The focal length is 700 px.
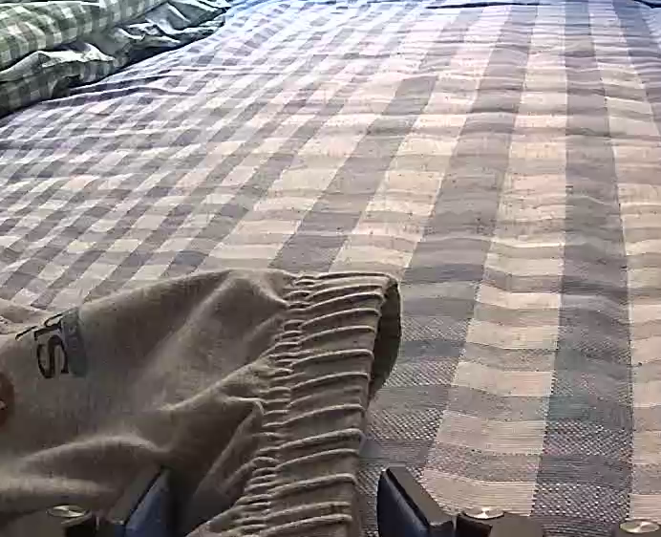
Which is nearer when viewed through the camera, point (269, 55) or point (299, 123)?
point (299, 123)

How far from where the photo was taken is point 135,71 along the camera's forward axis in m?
0.729

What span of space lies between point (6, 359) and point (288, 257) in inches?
5.93

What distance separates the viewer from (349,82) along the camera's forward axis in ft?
1.806

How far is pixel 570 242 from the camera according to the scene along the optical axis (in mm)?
300

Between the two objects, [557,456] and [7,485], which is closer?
[7,485]

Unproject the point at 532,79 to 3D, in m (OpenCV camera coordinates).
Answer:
(0.153, -0.143, 0.513)

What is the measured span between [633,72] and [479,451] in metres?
0.434

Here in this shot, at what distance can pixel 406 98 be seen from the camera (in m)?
0.498

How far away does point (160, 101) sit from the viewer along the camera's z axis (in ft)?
1.920

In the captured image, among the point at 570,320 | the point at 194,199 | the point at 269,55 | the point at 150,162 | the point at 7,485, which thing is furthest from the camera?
the point at 269,55

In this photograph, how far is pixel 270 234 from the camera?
1.107 ft

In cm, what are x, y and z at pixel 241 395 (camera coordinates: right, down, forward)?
(-2.0, 2.8, 15.6)

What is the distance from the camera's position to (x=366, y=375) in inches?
6.16

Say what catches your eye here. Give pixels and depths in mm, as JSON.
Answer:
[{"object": "gathered waistband", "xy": [316, 409], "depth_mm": 151}]

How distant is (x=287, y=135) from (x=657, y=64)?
321 mm

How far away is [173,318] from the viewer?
0.613 ft

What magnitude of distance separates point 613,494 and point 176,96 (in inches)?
19.87
